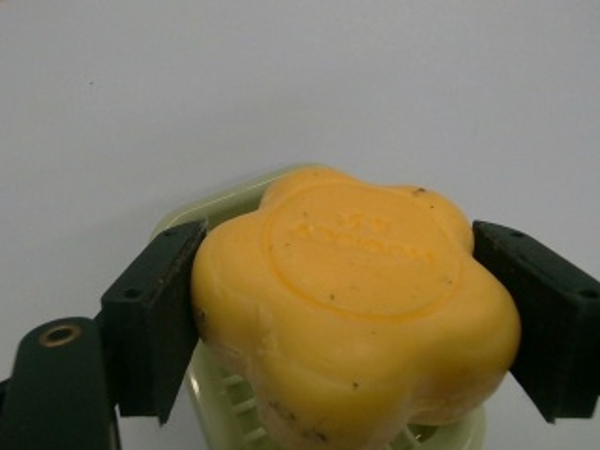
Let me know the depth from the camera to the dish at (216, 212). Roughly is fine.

0.16 m

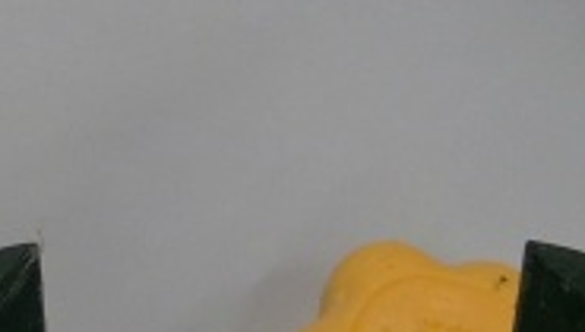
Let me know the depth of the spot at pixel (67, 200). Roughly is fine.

0.20 m

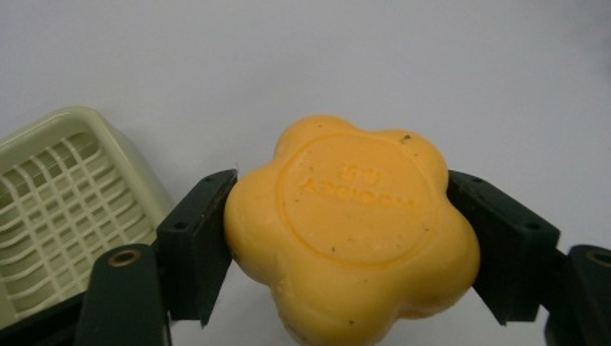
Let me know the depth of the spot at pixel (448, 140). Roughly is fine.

0.20 m

